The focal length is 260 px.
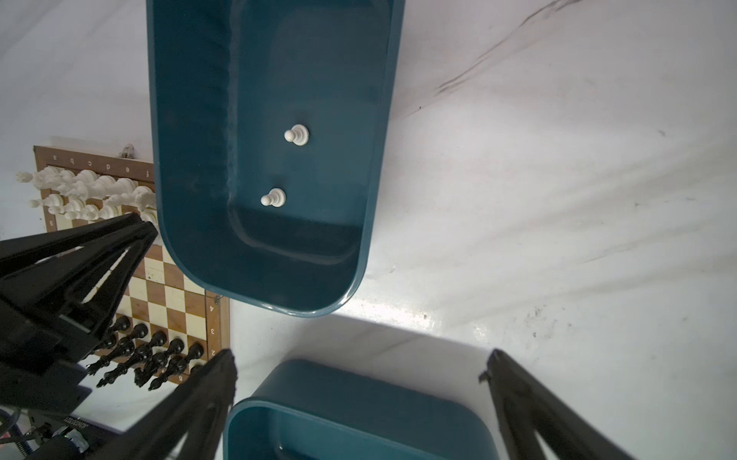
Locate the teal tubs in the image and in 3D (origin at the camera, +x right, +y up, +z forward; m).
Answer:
[191,239], at (-0.134, -0.016, 0.205)

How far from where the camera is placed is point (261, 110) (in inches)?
8.85

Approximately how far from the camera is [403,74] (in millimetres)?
197

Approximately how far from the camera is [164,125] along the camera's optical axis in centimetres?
17.7

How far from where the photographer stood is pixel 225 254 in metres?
0.218

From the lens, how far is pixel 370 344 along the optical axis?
0.816 feet

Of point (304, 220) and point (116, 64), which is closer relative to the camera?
point (304, 220)

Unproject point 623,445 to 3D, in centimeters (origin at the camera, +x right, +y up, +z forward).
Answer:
(21.6, -17.4, 21.0)

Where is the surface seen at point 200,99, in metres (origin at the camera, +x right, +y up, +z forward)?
(-0.121, 0.085, 0.198)

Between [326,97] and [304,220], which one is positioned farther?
[304,220]

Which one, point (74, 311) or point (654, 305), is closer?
point (74, 311)

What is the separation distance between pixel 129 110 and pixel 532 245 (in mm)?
394

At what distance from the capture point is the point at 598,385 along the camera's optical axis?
20.6 centimetres

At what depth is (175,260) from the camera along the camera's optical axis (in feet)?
0.640

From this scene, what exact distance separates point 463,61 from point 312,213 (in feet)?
0.533

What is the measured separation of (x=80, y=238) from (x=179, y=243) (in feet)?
0.177

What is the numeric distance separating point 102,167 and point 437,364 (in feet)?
1.253

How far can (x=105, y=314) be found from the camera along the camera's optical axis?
0.176 metres
